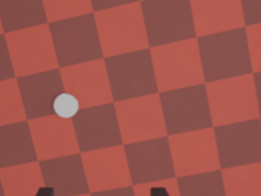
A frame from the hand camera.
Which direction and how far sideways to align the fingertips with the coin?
0.031 meters to the left.

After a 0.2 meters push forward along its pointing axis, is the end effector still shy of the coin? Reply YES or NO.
NO.

